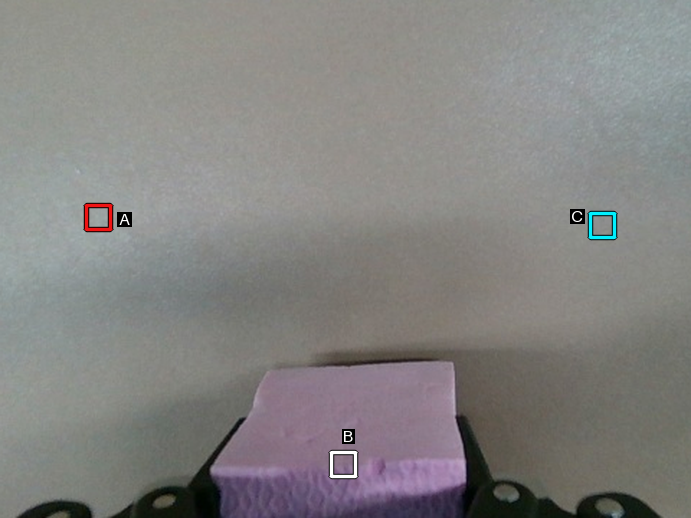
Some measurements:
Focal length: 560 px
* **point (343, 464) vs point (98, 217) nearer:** point (343, 464)
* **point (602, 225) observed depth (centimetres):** 17.3
